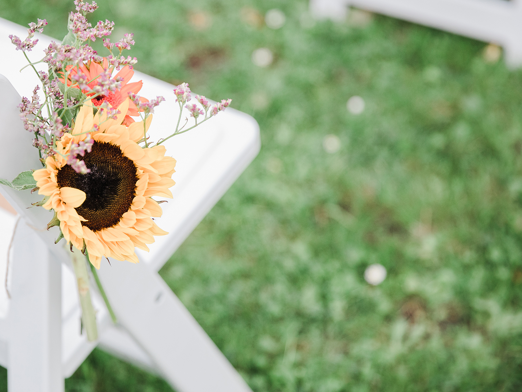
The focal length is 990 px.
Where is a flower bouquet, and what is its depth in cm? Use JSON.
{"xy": [97, 146], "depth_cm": 68.2}
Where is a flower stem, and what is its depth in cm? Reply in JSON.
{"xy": [84, 295], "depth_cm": 80.8}
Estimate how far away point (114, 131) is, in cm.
67.4
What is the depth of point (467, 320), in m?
1.393
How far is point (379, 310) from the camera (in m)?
1.414
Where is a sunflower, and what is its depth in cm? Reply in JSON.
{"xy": [107, 187], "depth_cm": 68.5}
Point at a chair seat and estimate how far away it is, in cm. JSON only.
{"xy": [191, 148], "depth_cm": 101.8}
